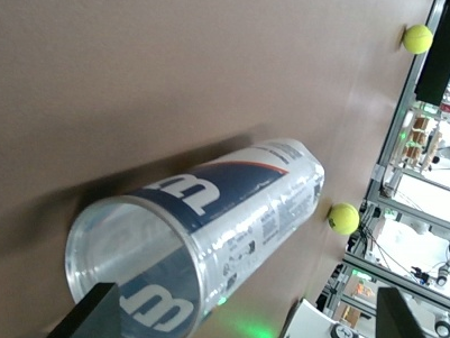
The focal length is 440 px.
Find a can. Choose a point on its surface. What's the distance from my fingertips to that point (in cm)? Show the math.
Where the fingertips would meet: pixel (248, 310), depth ≈ 16.4 cm
Can: pixel (124, 247), depth ≈ 22.2 cm
Forward = object depth − fingertip depth = 22.2 − 16.4 = 5.8 cm
Right of the fingertips ≈ -6.7 cm
Down from the fingertips ≈ -1.1 cm
Total distance = √(forward² + right² + down²) = √(5.8² + (-6.7)² + (-1.1)²) = 8.9 cm
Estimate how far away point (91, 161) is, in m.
0.201
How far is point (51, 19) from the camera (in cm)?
15.5
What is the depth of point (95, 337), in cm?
13.1
